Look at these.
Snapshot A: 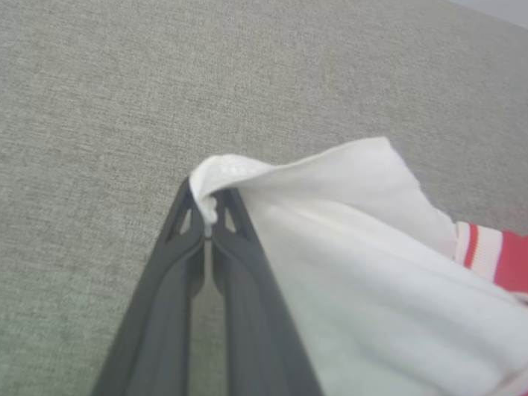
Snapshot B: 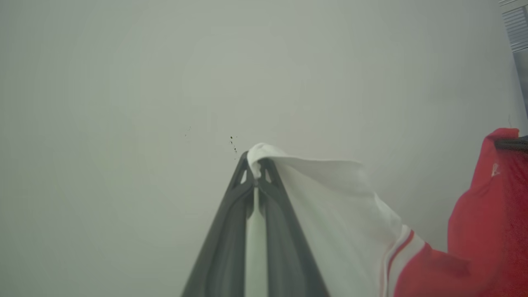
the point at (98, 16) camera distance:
40 cm.
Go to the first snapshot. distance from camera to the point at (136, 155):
15 cm.
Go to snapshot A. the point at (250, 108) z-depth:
18 cm.
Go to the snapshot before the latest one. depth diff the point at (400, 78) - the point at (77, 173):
10 cm.
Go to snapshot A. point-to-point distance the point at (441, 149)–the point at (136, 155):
16 cm.
